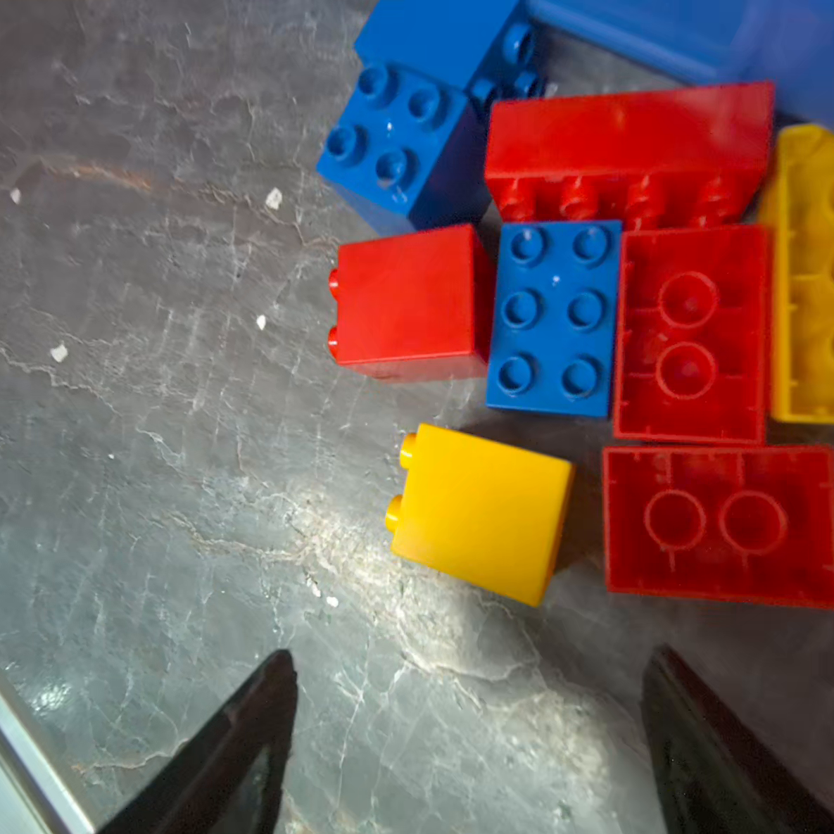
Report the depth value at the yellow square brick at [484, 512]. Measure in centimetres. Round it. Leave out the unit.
11

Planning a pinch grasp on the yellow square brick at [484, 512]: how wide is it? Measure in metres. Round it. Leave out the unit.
0.04

